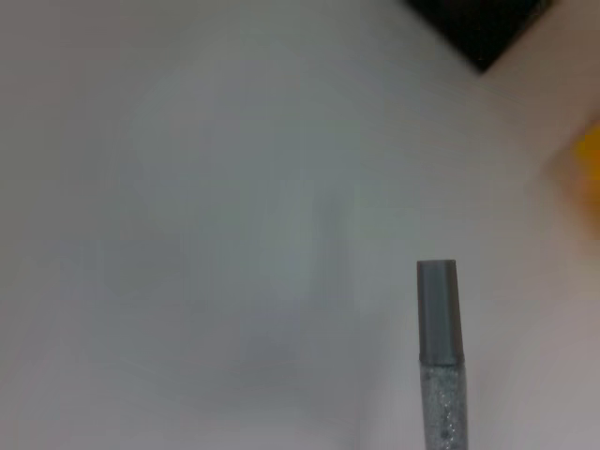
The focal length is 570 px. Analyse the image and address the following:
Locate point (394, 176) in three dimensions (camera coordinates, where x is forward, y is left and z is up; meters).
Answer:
(0.268, -0.042, 0.024)

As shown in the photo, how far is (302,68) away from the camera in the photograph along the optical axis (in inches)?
10.86

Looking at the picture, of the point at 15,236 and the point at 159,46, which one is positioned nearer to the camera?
the point at 15,236

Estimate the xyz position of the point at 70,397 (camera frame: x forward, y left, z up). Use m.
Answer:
(0.228, 0.093, -0.068)

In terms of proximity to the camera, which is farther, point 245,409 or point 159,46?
point 159,46

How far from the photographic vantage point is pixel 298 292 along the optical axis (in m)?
0.249

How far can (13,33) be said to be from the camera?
26.4 cm

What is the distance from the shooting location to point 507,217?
26.9 centimetres

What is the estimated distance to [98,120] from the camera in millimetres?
258

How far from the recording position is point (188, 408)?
23.2 centimetres

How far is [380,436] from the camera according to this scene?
0.782ft

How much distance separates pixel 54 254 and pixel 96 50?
9.8cm

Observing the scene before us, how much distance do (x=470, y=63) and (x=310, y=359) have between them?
6.45 inches

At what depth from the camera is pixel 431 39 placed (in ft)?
0.943

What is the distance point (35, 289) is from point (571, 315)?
235 mm

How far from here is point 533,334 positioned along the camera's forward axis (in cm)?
25.7

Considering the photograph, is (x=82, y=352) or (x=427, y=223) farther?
(x=427, y=223)

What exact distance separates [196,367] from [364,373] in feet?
0.233

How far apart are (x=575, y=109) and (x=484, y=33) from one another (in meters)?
0.071

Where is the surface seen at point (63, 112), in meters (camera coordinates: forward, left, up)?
(0.257, 0.109, 0.051)

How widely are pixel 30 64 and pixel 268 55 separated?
0.109m
